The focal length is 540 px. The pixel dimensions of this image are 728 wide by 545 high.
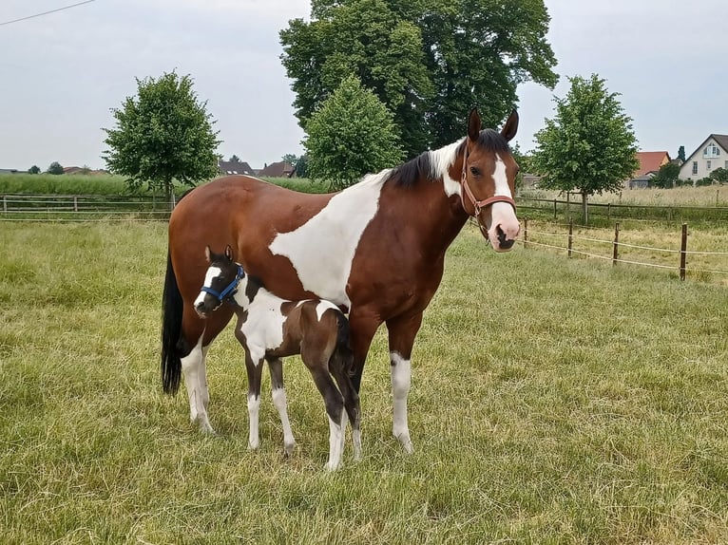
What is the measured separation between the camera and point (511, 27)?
29.1 meters

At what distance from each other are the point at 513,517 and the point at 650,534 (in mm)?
610

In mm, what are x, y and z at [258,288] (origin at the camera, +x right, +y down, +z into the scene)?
(-666, 99, 3363)

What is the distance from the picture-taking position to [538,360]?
5.25 m

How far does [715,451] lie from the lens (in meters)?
3.27

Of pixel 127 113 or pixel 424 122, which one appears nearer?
pixel 127 113

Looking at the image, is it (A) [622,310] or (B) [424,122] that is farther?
(B) [424,122]

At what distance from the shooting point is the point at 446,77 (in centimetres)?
2892

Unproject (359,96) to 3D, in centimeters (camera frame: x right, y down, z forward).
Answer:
(-17, -705, 2141)

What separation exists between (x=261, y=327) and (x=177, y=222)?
4.07ft

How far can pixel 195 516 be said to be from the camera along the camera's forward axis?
2.48m

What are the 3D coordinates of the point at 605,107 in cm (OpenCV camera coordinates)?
(981, -668, 2170)

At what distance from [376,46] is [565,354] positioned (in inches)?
947

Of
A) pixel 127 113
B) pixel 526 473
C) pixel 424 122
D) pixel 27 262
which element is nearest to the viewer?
pixel 526 473

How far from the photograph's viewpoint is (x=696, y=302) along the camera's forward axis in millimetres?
7574

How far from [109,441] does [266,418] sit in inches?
42.7

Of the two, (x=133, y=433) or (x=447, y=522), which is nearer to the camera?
(x=447, y=522)

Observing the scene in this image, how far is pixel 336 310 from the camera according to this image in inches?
122

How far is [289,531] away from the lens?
2.34 metres

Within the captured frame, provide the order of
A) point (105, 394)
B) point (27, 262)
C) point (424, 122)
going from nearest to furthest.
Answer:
point (105, 394)
point (27, 262)
point (424, 122)

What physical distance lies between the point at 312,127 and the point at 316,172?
70.4 inches

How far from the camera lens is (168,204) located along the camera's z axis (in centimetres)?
2216

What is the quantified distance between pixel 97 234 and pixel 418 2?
2199 centimetres
